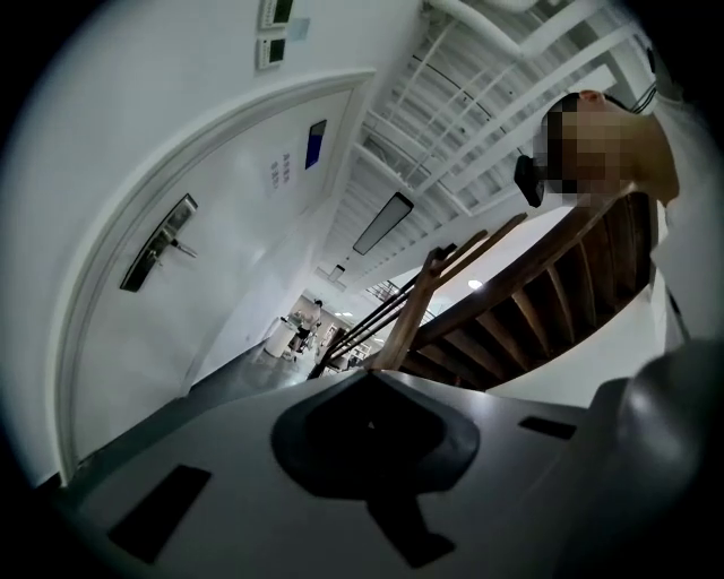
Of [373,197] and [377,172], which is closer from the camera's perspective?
[377,172]

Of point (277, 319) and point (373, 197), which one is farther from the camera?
point (277, 319)

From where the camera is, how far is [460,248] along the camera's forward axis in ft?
4.651

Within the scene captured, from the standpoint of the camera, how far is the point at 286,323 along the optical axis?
3526 mm

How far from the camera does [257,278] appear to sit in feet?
4.131

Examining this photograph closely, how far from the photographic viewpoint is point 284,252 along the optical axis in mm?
1514

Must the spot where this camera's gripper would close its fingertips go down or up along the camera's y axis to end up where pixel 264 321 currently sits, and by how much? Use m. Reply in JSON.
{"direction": "down", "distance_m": 0.488}

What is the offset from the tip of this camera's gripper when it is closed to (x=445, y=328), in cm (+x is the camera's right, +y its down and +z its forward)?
(57.9, 24.9, 106.7)

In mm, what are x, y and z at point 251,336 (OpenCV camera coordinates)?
(-1656, 713, 2175)

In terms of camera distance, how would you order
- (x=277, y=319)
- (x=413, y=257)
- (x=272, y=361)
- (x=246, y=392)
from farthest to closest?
(x=277, y=319) > (x=272, y=361) > (x=413, y=257) > (x=246, y=392)

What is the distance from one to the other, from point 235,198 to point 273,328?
12.067ft

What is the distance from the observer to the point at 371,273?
3490mm

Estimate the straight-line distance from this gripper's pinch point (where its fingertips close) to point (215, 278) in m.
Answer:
0.976

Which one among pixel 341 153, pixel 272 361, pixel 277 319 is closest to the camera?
pixel 341 153

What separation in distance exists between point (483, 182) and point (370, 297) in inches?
167.52

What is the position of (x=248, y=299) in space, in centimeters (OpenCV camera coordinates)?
(-101.4, 10.0, 131.1)

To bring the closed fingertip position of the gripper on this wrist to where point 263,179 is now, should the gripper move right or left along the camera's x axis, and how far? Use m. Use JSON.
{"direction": "left", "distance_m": 0.449}

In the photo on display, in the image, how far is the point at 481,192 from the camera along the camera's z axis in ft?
3.794

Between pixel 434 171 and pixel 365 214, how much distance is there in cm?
124.0

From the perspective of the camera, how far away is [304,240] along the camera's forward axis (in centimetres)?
189.2

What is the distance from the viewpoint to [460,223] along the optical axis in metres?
1.363

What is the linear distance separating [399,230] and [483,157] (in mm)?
1358

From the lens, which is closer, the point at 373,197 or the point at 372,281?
the point at 373,197

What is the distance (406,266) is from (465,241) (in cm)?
103.3

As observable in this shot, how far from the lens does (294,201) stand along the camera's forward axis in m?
1.024

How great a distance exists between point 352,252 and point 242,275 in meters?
2.374

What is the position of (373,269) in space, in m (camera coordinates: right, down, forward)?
(0.166, -0.354, 3.343)
